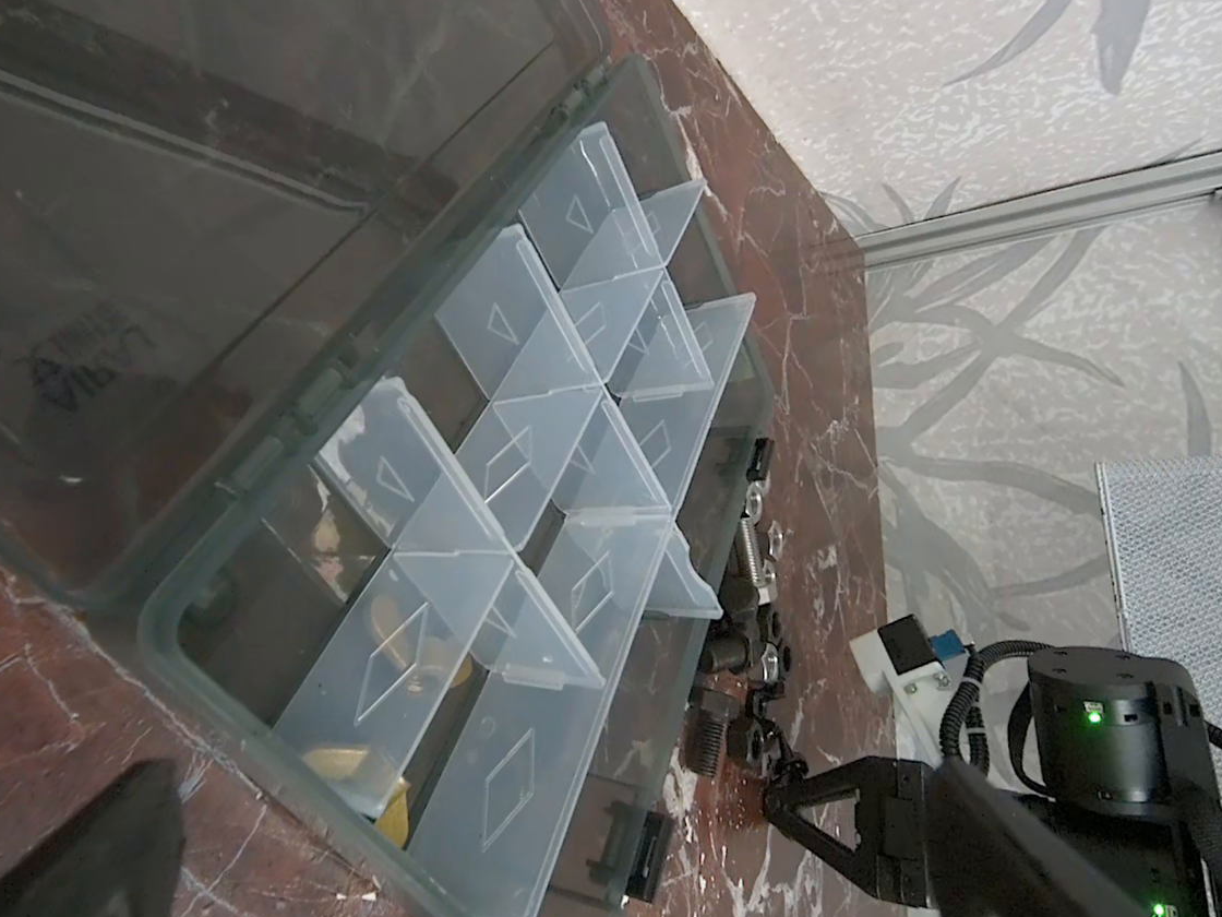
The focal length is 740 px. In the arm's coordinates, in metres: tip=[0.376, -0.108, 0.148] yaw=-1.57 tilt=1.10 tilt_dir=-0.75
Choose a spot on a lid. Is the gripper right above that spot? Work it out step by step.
Lid: pixel (64, 42)
Going straight down, the gripper lands at: (81, 713)
Error right in the image ≈ -0.027 m
Error up in the image ≈ 0.152 m
Image right, in the arm's axes = (cos(yaw), sin(yaw)) = (cos(-1.57), sin(-1.57)) = (0.001, -1.000)
Image up, in the arm's axes = (-sin(yaw), cos(yaw)) = (1.000, 0.001)
Move = error right · image right + error up · image up = -0.027 · (0.001, -1.000) + 0.152 · (1.000, 0.001) = (0.152, 0.027) m
Goal = tip + move = (0.376, -0.108) + (0.152, 0.027) = (0.528, -0.081) m
Distance to move = √(0.152² + 0.027²) = 0.154 m
Lined up (within 0.02 m)? 0.154 ≥ 0.02, so no
